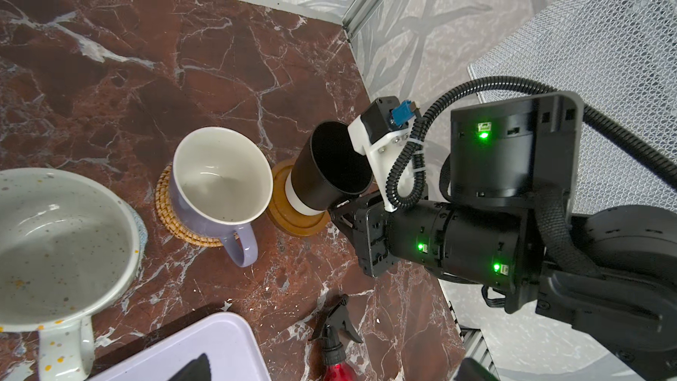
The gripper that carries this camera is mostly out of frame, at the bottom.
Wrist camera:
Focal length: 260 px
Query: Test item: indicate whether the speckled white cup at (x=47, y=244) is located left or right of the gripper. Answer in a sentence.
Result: Pretty sure it's left.
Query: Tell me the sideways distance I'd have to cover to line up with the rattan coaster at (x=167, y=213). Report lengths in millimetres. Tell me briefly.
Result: From here, 175 mm to the left.
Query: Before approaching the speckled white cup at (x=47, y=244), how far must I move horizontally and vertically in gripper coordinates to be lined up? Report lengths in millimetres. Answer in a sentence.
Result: It's 238 mm to the left and 21 mm down.
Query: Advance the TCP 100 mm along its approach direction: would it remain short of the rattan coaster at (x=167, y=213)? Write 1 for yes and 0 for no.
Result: 1
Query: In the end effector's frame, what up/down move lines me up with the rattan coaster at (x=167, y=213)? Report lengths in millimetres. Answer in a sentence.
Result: The gripper's vertical error to the rattan coaster at (x=167, y=213), expressed in its own frame, is 24 mm down.
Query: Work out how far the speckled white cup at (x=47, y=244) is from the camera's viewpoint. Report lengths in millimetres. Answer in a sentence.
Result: It's 215 mm away.
